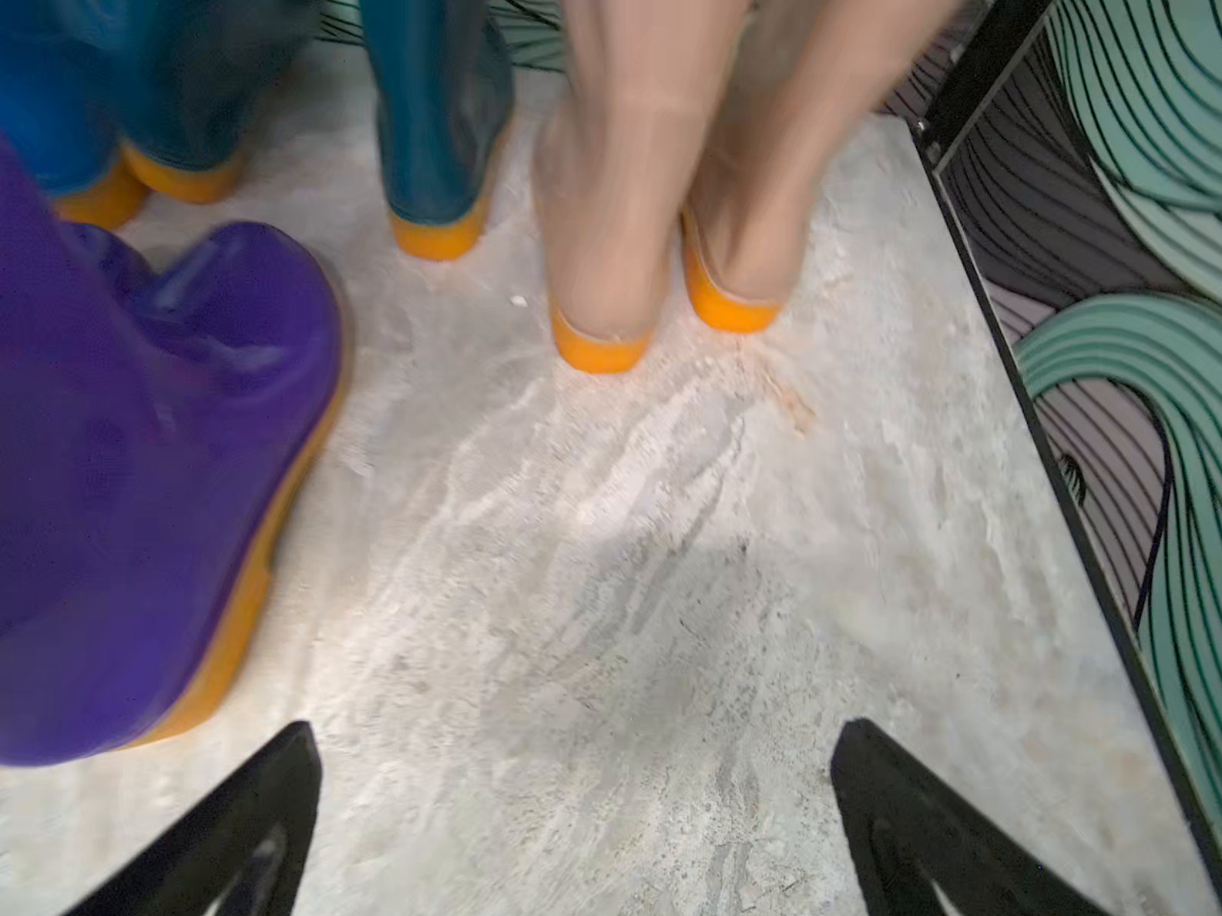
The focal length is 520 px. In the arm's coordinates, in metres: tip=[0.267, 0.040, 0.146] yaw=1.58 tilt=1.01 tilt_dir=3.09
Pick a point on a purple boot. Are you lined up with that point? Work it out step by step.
Purple boot: at (73, 418)
Going straight down, the gripper lands at: (535, 776)
Offset right in the picture ≈ -0.131 m
Offset up in the picture ≈ 0.072 m
Picture right, in the arm's axes = (cos(yaw), sin(yaw)) = (cos(1.58), sin(1.58)) = (-0.009, 1.000)
Picture up, in the arm's axes = (-sin(yaw), cos(yaw)) = (-1.000, -0.009)
Move = offset right × picture right + offset up × picture up = -0.131 × (-0.009, 1.000) + 0.072 × (-1.000, -0.009) = (-0.071, -0.132) m
Goal = tip + move = (0.267, 0.040) + (-0.071, -0.132) = (0.196, -0.092) m
Distance to move = √((-0.071)² + (-0.132)²) = 0.150 m
Lined up (within 0.02 m)? 0.150 ≥ 0.02, so no
